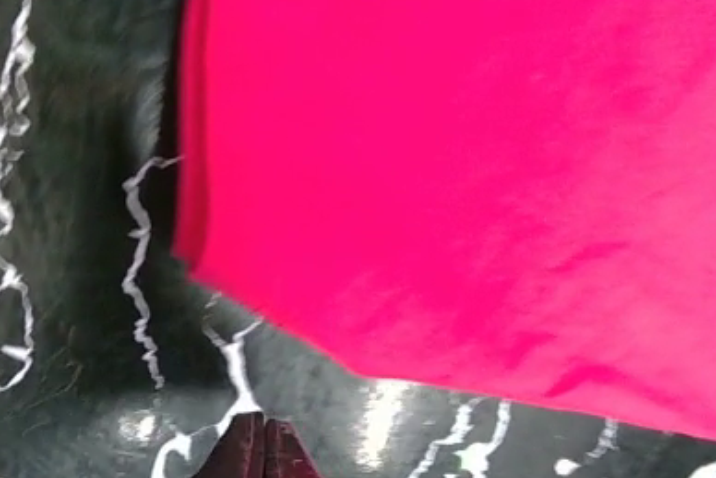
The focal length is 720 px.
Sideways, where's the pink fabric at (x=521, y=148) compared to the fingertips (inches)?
right: 2.2 inches
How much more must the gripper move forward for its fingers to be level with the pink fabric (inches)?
2.1 inches
